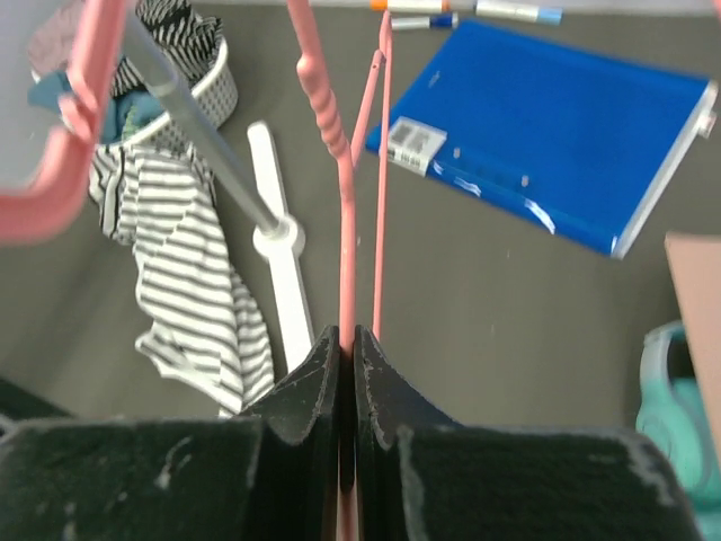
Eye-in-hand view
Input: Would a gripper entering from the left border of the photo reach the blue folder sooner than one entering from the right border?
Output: no
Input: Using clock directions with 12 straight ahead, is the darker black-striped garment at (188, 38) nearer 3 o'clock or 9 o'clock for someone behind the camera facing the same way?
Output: 9 o'clock
